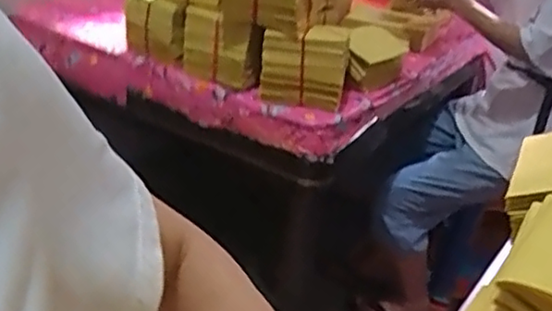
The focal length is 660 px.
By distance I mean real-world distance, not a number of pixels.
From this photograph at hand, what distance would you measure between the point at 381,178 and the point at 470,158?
244 mm

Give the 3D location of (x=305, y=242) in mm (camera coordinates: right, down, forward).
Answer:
(66, 194, 1456)

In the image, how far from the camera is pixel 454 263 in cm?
195.8

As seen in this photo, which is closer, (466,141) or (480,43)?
(466,141)

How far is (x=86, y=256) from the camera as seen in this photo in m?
0.27

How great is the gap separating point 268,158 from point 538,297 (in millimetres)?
965

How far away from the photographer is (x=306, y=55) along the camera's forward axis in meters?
1.36

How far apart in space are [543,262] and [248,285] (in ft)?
1.36

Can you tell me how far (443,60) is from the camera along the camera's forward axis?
6.011 ft

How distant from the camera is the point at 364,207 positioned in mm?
1856

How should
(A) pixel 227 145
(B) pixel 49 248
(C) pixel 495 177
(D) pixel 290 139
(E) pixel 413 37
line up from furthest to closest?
(E) pixel 413 37 > (C) pixel 495 177 > (A) pixel 227 145 > (D) pixel 290 139 > (B) pixel 49 248

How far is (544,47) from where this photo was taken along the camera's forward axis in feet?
5.05

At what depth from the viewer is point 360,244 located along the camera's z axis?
1866 millimetres

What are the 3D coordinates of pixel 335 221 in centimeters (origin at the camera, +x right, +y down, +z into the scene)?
(17.1, 19.1, 189.4)

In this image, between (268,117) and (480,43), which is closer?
(268,117)

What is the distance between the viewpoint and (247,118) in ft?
4.49

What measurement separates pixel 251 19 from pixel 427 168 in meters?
0.72

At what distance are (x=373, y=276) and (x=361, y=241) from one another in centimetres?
10.2

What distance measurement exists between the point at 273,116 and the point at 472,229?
2.744 ft

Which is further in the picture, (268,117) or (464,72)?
(464,72)

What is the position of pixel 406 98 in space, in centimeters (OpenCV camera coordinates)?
(32.0, -14.0, 161.1)

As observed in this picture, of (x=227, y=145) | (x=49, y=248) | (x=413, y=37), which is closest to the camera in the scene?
(x=49, y=248)

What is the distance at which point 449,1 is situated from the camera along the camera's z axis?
1622 millimetres
